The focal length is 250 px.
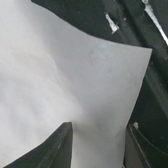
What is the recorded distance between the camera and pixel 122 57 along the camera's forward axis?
0.139 m

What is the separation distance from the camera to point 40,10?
162 mm

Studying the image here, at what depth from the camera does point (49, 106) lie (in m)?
0.168

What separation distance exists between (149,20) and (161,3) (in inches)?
0.41

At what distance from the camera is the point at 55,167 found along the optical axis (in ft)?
0.300

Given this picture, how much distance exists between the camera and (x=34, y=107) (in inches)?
6.87

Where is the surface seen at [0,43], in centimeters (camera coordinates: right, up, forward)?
(-5.8, 2.8, 18.1)

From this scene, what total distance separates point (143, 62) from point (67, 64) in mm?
48

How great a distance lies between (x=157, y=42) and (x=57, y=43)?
62 mm

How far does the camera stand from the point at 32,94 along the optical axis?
17.3 cm

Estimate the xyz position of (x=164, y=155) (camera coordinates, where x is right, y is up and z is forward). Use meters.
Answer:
(0.031, -0.028, 0.093)

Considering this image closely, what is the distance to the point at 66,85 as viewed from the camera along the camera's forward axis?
6.31 inches

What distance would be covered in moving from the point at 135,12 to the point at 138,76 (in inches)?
1.36

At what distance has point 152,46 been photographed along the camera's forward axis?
13.1cm

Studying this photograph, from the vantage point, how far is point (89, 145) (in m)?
0.158

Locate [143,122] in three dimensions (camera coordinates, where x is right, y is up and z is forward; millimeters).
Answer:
(34, -22, 138)

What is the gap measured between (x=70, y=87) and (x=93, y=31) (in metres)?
0.038

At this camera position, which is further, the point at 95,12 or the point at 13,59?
the point at 13,59

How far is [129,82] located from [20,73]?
3.10 inches

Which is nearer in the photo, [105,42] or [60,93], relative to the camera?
[105,42]

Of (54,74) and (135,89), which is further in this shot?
(54,74)
